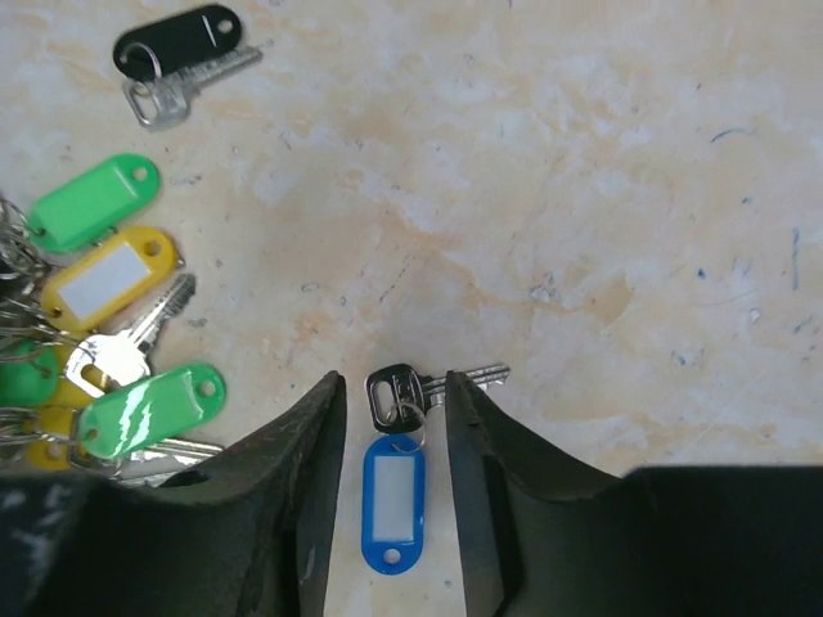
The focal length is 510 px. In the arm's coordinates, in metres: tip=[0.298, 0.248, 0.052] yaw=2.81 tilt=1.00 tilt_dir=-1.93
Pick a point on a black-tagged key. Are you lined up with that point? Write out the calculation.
Black-tagged key: at (193, 37)
Going straight down, the gripper lands at: (396, 380)
Gap right in the image: about -0.077 m
Gap up in the image: about 0.129 m
Image right, in the arm's axes = (cos(yaw), sin(yaw)) = (cos(2.81), sin(2.81)) = (-0.946, 0.326)
Image up, in the arm's axes = (-sin(yaw), cos(yaw)) = (-0.326, -0.946)
Move = gap right * image right + gap up * image up = -0.077 * (-0.946, 0.326) + 0.129 * (-0.326, -0.946) = (0.031, -0.147) m
New position = tip + move = (0.298, 0.248) + (0.031, -0.147) = (0.329, 0.101) m
Distance to move = sqrt(0.031^2 + (-0.147)^2) = 0.150 m
Lined up (within 0.02 m)? 0.150 >= 0.02, so no
